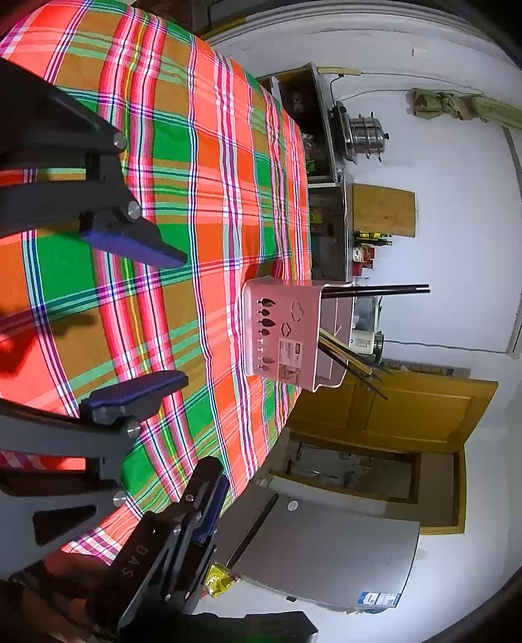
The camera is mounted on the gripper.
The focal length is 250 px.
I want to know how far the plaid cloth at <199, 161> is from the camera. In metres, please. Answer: 0.218
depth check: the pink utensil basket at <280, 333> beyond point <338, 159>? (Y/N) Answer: N
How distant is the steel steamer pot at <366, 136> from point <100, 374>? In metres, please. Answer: 1.479
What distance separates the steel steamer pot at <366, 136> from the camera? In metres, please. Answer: 0.937
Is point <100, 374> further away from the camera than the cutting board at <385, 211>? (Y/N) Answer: N
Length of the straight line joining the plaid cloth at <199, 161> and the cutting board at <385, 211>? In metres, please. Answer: 1.513
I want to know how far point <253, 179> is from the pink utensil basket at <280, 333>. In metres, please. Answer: 0.220
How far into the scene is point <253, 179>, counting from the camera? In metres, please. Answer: 0.311
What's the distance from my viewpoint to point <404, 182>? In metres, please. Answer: 1.176
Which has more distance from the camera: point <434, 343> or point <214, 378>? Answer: point <434, 343>
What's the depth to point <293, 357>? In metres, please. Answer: 0.321
